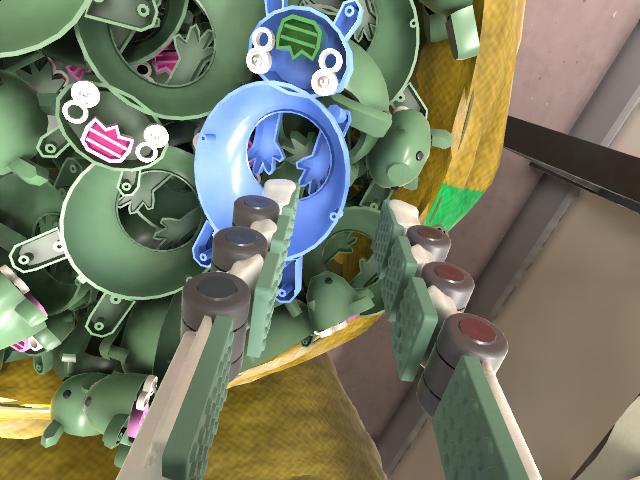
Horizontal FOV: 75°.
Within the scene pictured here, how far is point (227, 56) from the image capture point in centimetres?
20.9

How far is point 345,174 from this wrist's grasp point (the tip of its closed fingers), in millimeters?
57

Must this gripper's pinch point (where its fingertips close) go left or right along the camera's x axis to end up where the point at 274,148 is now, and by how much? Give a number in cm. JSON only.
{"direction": "left", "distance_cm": 3.0}

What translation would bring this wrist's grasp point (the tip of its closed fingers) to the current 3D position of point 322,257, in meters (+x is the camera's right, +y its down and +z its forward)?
(-0.004, 0.013, 0.161)

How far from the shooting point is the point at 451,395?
92 mm

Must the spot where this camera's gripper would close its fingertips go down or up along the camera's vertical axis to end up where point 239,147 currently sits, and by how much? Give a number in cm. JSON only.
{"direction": "up", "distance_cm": 4.8}

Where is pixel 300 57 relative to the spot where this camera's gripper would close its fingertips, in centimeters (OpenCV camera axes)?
(-1.4, -7.7, 2.7)

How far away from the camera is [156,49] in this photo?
20.3 centimetres

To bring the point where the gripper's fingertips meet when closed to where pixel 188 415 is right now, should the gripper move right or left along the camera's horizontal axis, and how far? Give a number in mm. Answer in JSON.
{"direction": "left", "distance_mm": 27}

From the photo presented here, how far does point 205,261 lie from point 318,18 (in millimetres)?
131

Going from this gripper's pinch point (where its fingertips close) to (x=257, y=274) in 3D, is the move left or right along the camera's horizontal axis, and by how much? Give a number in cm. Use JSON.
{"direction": "left", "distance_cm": 2.2}

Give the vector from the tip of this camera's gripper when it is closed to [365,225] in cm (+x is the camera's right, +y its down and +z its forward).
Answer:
(2.6, -1.0, 14.4)

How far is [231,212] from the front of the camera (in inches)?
8.72

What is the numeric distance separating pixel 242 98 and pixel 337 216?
7.2 centimetres

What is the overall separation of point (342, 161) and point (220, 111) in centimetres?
6.2

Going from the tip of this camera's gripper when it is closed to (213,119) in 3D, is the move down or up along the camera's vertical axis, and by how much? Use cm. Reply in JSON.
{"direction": "up", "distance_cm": 5.7}

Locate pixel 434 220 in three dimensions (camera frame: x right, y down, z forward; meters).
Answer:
(0.084, -0.014, 0.308)

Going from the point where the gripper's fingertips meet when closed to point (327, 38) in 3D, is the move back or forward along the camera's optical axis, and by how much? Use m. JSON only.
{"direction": "forward", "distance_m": 0.029}

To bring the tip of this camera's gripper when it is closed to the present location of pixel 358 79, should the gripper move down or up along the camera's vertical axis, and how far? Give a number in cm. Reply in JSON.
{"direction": "up", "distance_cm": 7.9}

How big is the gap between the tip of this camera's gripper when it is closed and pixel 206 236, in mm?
101
